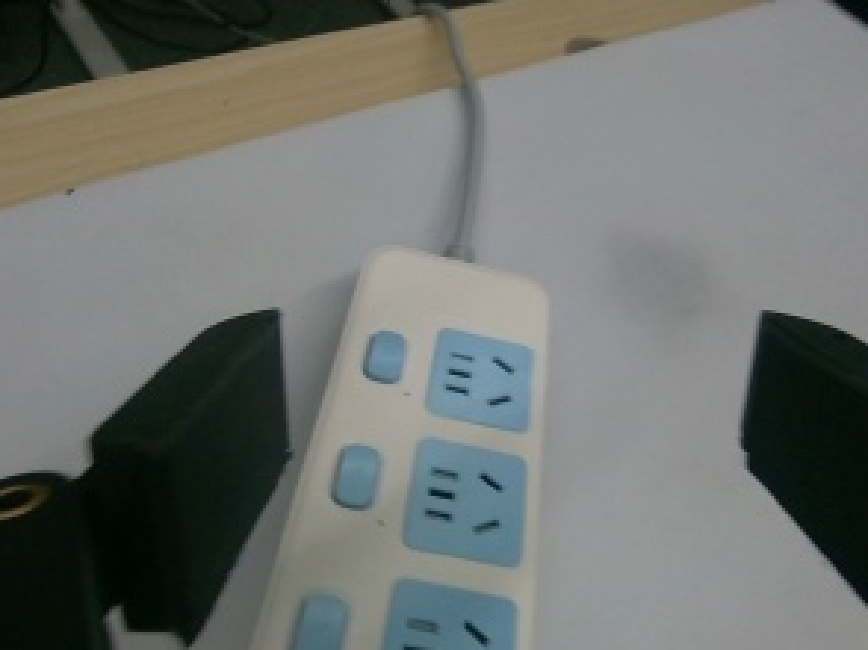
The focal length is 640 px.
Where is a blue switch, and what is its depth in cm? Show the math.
Location: (326, 610)
Endpoints: (296, 627), (346, 627)
Size in the image = 346 - 296 = 50 px
Real size ≈ 1.2 cm
Distance = focal length × real size / size in the image = 640 × 1.2 / 50 = 15.4 cm
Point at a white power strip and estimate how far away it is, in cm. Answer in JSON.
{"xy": [403, 577], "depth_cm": 17.0}
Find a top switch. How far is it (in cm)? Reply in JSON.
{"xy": [385, 350], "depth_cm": 21.1}
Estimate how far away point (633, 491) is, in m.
0.233
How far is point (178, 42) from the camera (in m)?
1.438
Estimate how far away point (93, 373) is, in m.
0.216
